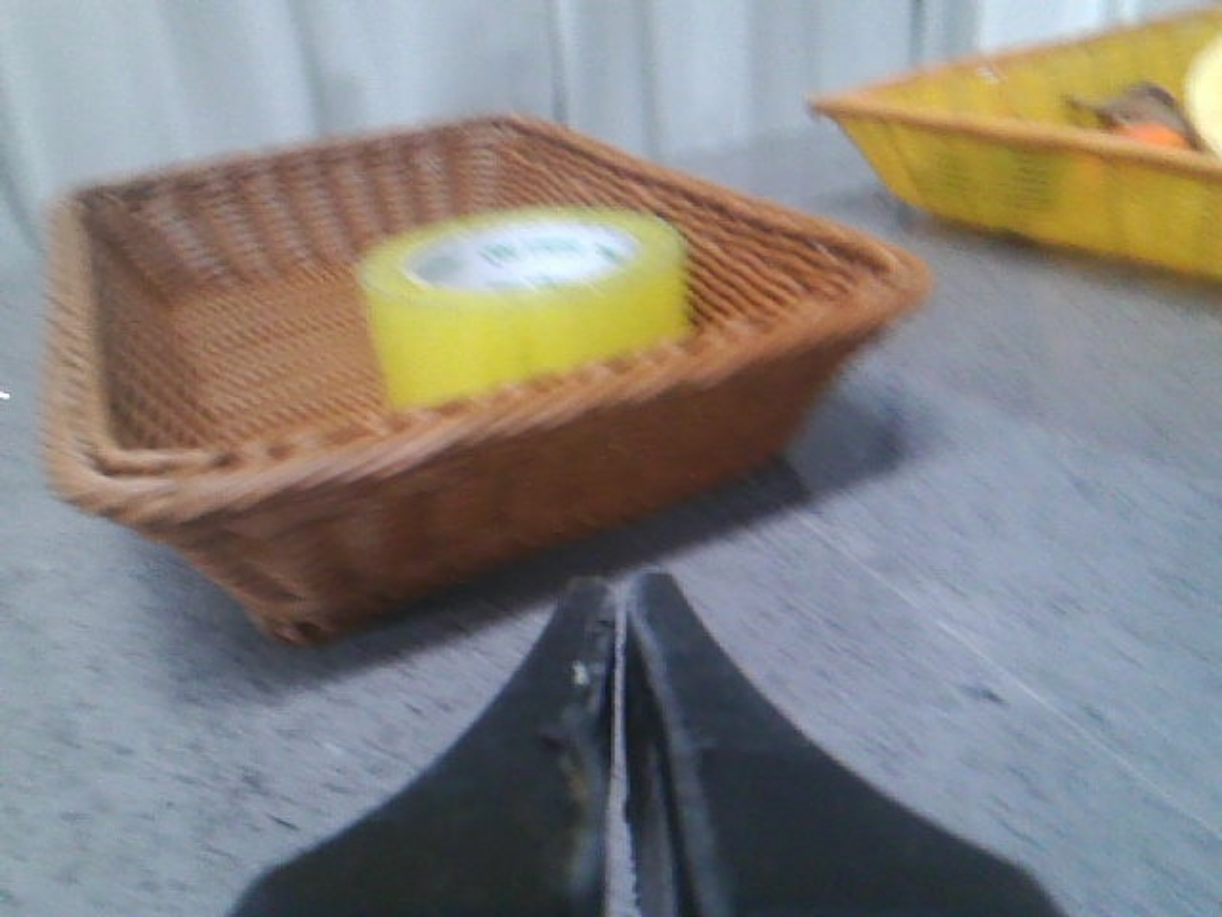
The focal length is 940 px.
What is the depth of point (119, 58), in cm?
53.5
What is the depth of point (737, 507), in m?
0.291
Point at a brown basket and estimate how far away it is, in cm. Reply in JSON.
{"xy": [575, 430], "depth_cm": 22.6}
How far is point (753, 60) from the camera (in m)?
0.726
